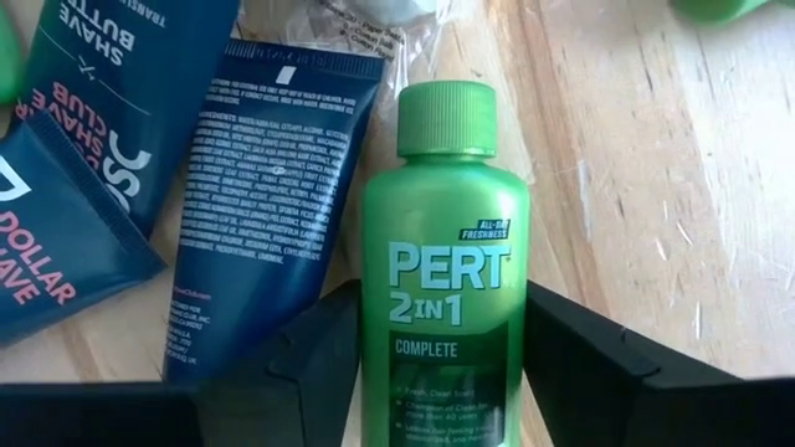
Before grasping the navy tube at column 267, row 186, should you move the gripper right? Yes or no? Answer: no
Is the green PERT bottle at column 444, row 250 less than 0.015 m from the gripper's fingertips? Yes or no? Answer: no
